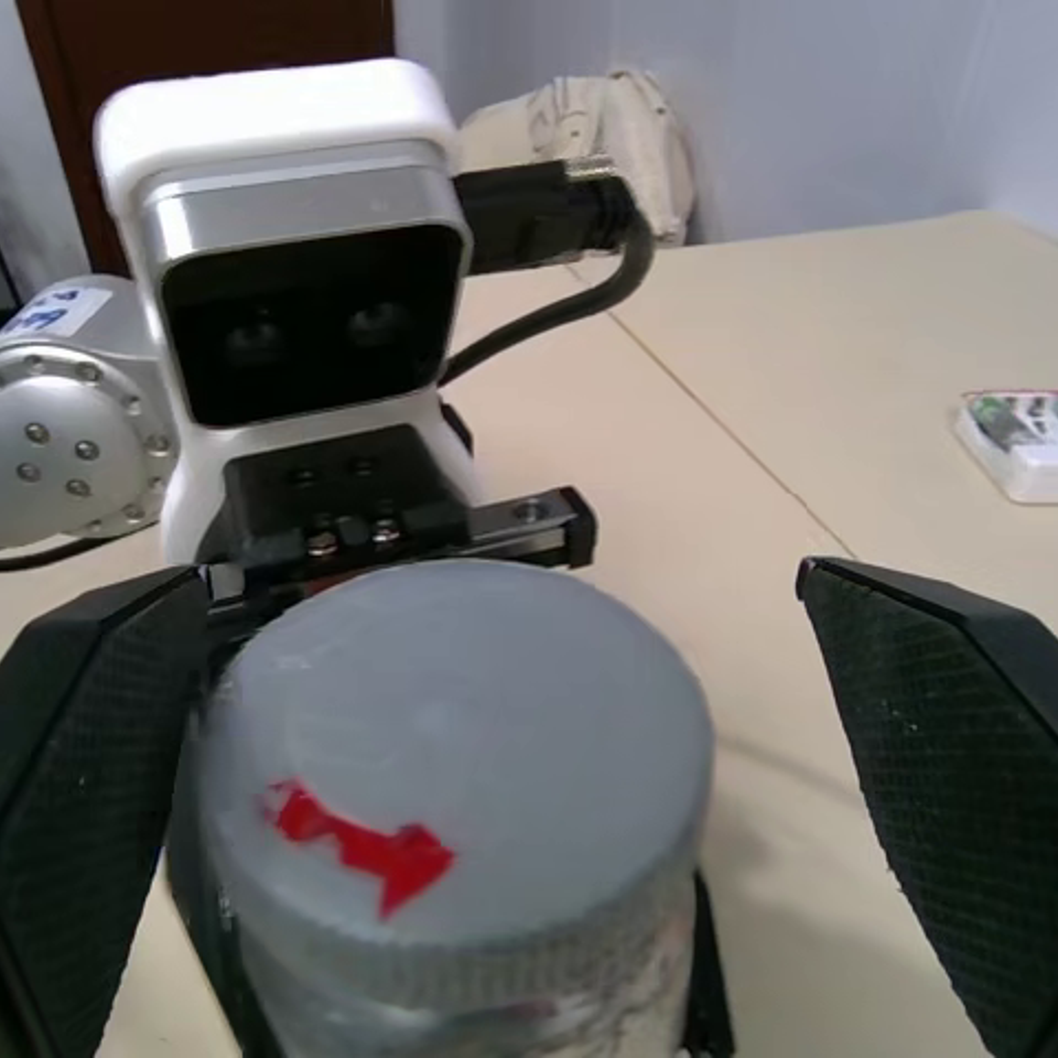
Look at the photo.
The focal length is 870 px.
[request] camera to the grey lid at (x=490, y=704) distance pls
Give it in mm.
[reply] 79 mm
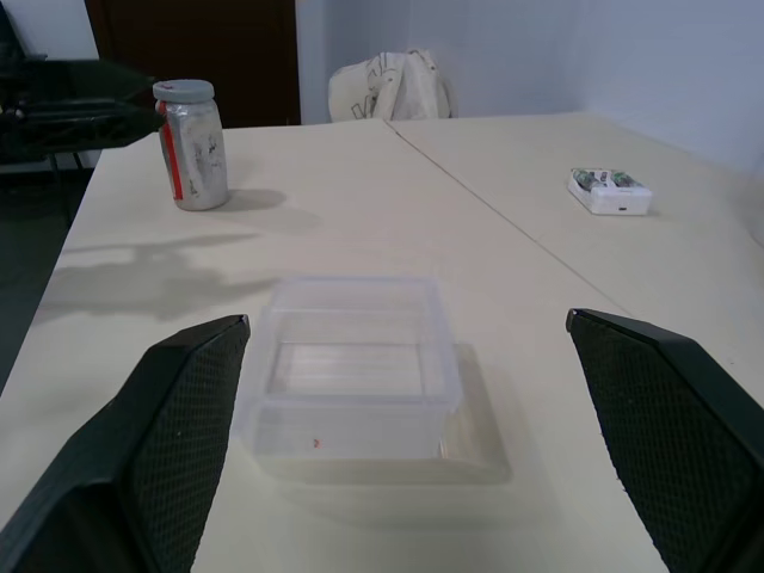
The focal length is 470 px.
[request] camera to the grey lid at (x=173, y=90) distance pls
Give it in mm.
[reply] 398 mm
